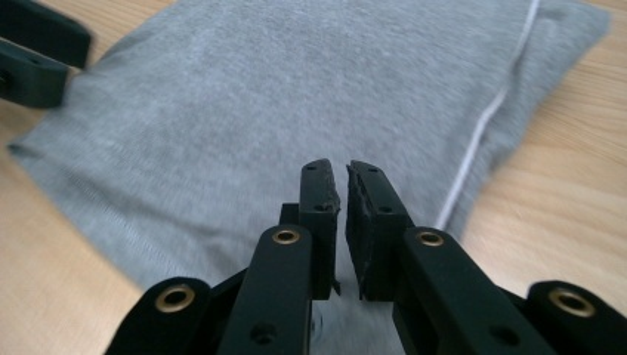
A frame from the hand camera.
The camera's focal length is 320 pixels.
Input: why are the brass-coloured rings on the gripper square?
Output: they're round, not square
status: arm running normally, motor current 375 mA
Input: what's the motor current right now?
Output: 375 mA
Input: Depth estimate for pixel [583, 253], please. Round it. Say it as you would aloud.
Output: Fourteen centimetres.
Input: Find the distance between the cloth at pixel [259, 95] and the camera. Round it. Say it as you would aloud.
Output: Eighteen centimetres.
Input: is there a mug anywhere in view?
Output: no, there's no mug in view.
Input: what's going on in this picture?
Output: a black gripper is positioned over a grey cloth spread on a light wooden surface, with part of another black gripper or tool at the upper left.
